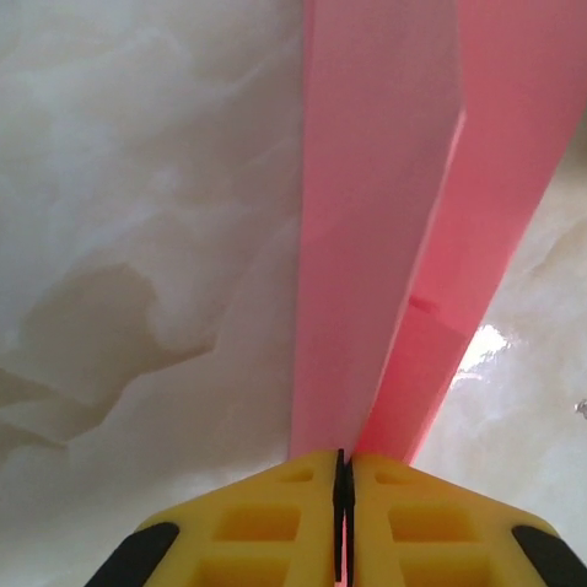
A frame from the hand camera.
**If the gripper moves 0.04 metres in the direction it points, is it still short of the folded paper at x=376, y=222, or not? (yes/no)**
No.

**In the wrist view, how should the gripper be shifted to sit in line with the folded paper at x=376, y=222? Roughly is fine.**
0.01 metres to the right, 0.05 metres up.

